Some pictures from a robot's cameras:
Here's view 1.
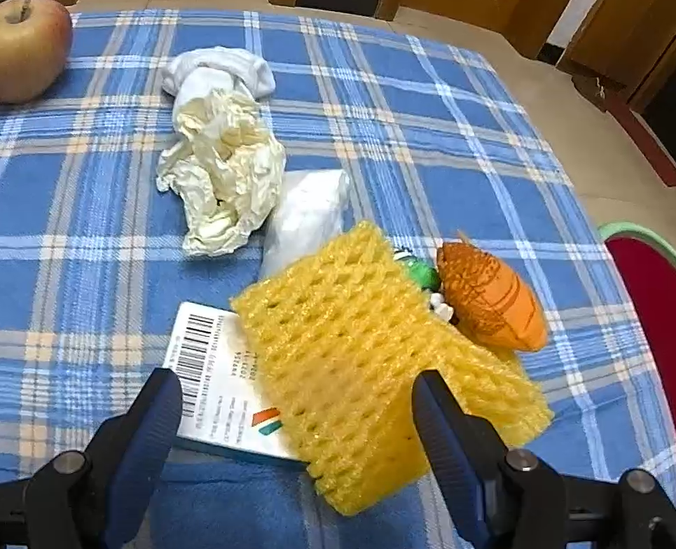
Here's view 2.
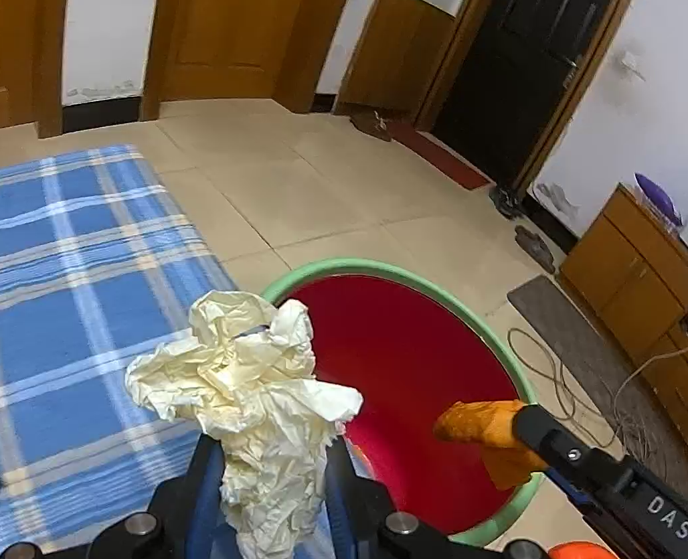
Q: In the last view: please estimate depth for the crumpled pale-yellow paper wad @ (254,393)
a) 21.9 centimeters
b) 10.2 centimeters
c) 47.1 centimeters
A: b
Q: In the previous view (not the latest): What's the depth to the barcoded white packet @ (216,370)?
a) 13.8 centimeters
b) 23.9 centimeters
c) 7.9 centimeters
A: a
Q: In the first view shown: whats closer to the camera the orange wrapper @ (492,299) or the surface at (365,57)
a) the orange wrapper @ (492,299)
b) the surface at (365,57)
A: a
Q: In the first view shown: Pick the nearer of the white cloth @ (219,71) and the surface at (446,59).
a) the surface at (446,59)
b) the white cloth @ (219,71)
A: b
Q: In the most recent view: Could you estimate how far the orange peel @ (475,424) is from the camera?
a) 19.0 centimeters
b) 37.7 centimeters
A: a
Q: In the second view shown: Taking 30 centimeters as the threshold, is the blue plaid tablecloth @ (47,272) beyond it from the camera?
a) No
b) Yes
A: a
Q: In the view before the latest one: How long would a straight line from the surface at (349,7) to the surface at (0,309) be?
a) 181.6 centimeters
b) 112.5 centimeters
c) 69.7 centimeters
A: a
